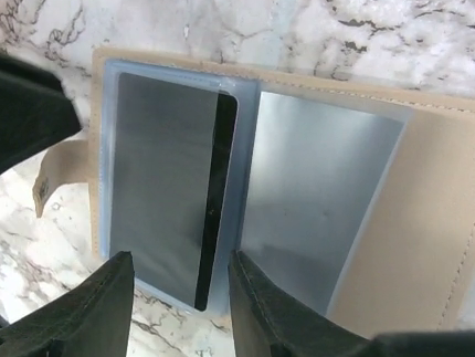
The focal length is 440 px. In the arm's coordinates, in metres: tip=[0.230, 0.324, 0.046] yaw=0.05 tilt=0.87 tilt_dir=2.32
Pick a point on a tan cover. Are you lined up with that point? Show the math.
Tan cover: at (421, 245)
Going straight down, the gripper lands at: (219, 242)
Error right in the picture ≈ 0.069 m
Error up in the picture ≈ 0.010 m
Picture right, in the arm's axes = (cos(yaw), sin(yaw)) = (cos(0.05), sin(0.05)) = (0.999, 0.050)
Picture up, in the arm's axes = (-sin(yaw), cos(yaw)) = (-0.050, 0.999)
Move = error right · picture right + error up · picture up = 0.069 · (0.999, 0.050) + 0.010 · (-0.050, 0.999) = (0.068, 0.013) m
Target = tip + move = (0.230, 0.324) + (0.068, 0.013) = (0.298, 0.337) m
Length of the move = √(0.068² + 0.013²) = 0.069 m
Lined up (within 0.02 m)? 0.069 ≥ 0.02, so no
